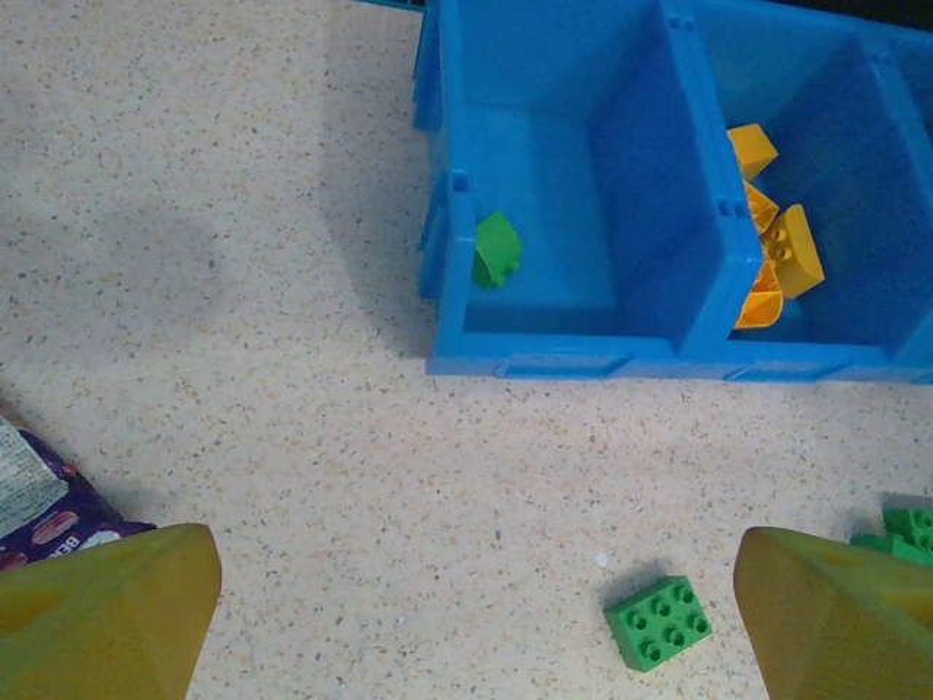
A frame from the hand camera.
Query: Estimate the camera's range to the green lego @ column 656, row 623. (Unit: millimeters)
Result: I'd estimate 304 mm.
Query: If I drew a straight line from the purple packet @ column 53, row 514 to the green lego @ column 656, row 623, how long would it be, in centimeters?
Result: Straight line: 30.5 cm.
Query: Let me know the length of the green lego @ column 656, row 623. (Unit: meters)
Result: Best guess, 0.051 m.
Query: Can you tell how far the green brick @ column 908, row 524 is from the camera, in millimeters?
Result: 363 mm or so.
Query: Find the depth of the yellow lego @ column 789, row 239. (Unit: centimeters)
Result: It's roughly 40.7 cm from the lens.
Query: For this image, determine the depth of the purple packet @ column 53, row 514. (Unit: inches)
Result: Maybe 10.1 in.
